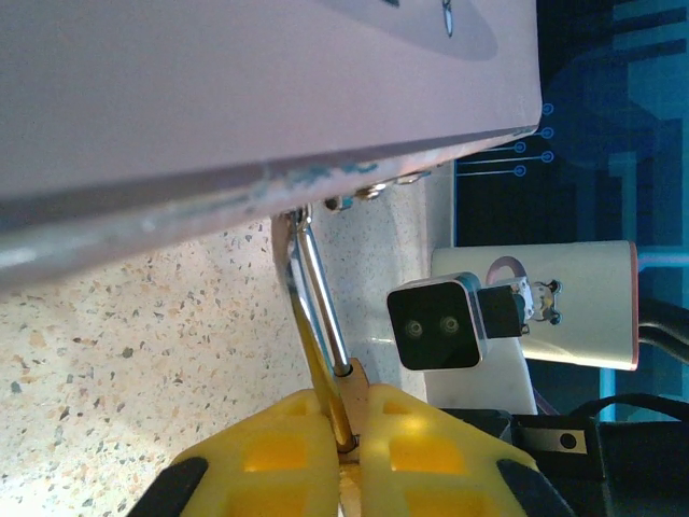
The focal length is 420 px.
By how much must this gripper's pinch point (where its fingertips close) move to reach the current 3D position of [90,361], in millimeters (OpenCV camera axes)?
(-73, -5, 25)

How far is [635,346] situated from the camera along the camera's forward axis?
0.398 meters

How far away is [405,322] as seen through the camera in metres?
0.202

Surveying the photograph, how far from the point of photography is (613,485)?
0.199 meters

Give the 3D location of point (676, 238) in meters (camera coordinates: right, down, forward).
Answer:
(0.455, -0.027, 0.568)

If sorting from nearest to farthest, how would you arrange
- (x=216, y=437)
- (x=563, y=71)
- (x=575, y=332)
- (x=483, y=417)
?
(x=216, y=437) < (x=483, y=417) < (x=575, y=332) < (x=563, y=71)

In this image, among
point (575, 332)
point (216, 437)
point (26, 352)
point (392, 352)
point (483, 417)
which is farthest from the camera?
point (575, 332)

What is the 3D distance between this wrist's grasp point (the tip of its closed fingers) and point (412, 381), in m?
0.348

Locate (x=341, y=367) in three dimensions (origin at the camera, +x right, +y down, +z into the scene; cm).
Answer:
(-0.1, 2.4, 9.3)

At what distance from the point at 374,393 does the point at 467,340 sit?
0.379 ft

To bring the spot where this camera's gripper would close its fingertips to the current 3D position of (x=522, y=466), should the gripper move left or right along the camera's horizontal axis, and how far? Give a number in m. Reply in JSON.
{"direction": "right", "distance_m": 0.024}

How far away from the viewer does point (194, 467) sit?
6.0cm

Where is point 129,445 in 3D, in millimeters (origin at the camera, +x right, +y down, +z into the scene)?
(-67, 58, 129)

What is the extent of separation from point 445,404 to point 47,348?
171 mm

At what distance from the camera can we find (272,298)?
0.655 ft

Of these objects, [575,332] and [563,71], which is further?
[563,71]

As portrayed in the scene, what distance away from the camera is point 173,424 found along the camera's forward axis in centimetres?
14.5

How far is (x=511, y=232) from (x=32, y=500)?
0.655 m

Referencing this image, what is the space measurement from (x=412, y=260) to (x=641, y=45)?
0.494m

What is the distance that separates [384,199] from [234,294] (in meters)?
0.197

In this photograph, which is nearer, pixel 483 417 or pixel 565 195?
pixel 483 417

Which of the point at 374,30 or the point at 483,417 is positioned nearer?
the point at 374,30

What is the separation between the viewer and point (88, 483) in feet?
0.384

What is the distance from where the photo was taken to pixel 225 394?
169 mm

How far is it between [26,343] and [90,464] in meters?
0.041

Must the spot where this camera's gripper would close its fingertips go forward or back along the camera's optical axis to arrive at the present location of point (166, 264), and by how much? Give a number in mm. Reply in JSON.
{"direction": "forward", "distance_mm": 49}

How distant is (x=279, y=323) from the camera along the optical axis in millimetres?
205
